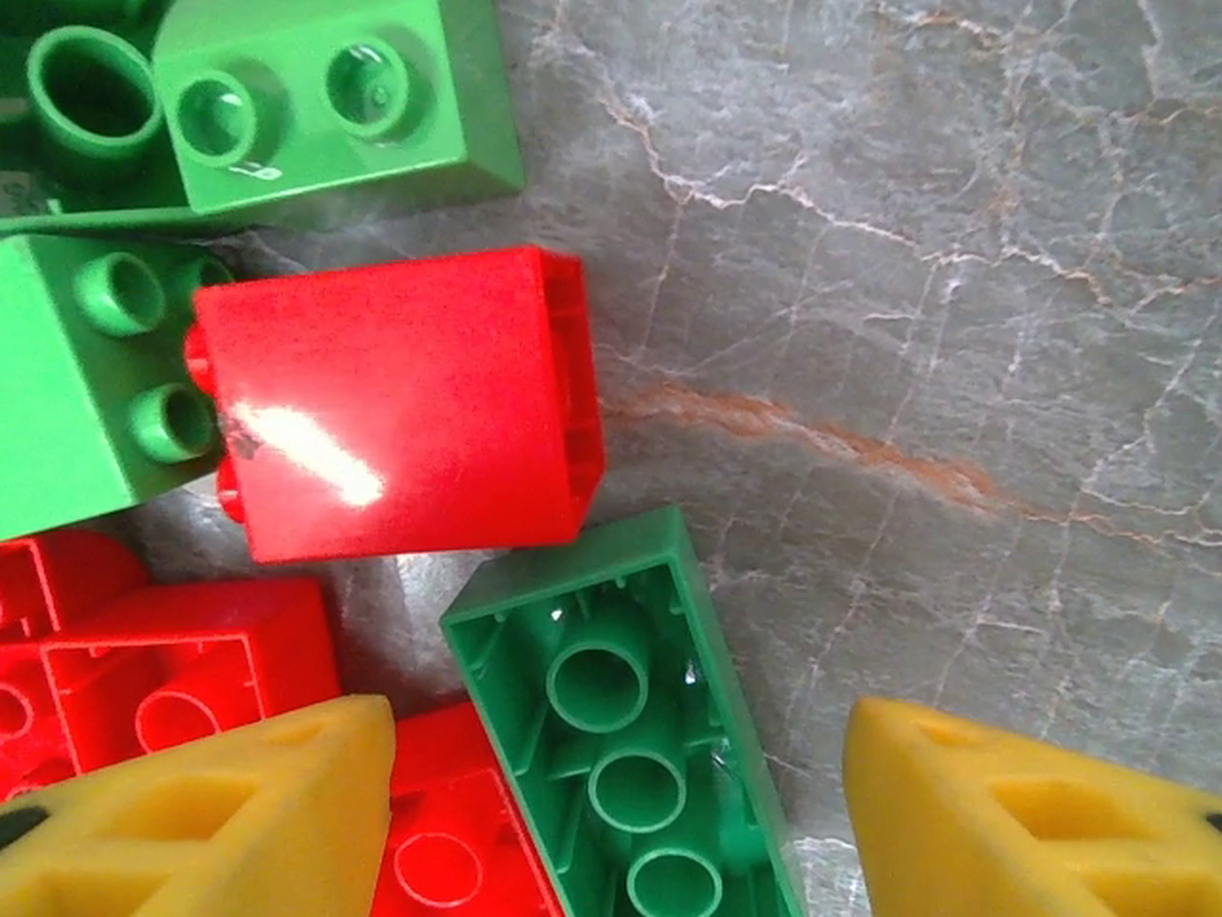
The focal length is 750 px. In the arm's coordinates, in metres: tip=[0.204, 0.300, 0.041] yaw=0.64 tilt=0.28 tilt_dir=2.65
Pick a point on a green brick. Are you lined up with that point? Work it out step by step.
Green brick: pixel (640, 736)
Spot straight below the gripper: (624, 718)
Error right in the picture ≈ 0.002 m
Error up in the picture ≈ -0.003 m
Picture right, in the arm's axes = (cos(yaw), sin(yaw)) = (cos(0.64), sin(0.64)) = (0.802, 0.597)
Picture up, in the arm's axes = (-sin(yaw), cos(yaw)) = (-0.597, 0.802)
Move = error right × picture right + error up × picture up = 0.002 × (0.802, 0.597) + (-0.003) × (-0.597, 0.802) = (0.003, -0.001) m
Goal = tip + move = (0.204, 0.300) + (0.003, -0.001) = (0.207, 0.299) m
Distance to move = √(0.003² + (-0.001)²) = 0.003 m
Lined up (within 0.02 m)? 0.003 < 0.02, so yes
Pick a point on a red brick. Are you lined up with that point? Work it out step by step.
Red brick: pixel (401, 402)
Spot straight below the gripper: (624, 718)
Error right in the picture ≈ -0.023 m
Error up in the picture ≈ 0.043 m
Picture right, in the arm's axes = (cos(yaw), sin(yaw)) = (cos(0.64), sin(0.64)) = (0.802, 0.597)
Picture up, in the arm's axes = (-sin(yaw), cos(yaw)) = (-0.597, 0.802)
Move = error right × picture right + error up × picture up = -0.023 × (0.802, 0.597) + 0.043 × (-0.597, 0.802) = (-0.044, 0.021) m
Goal = tip + move = (0.204, 0.300) + (-0.044, 0.021) = (0.160, 0.321) m
Distance to move = √((-0.044)² + 0.021²) = 0.049 m
Lined up (within 0.02 m)? 0.049 ≥ 0.02, so no
